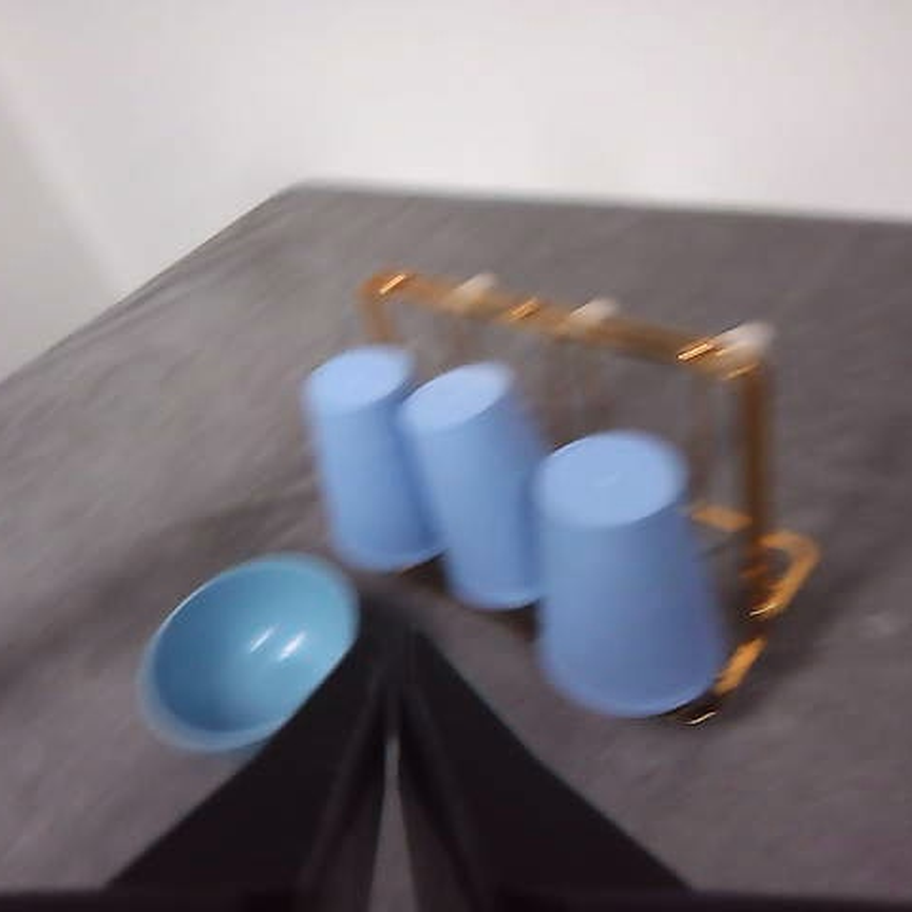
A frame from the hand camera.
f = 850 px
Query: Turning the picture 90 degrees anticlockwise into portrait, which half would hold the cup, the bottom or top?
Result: Top.
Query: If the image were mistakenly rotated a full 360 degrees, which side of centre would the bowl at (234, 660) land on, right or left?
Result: Left.
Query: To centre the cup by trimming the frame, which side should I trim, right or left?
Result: Left.
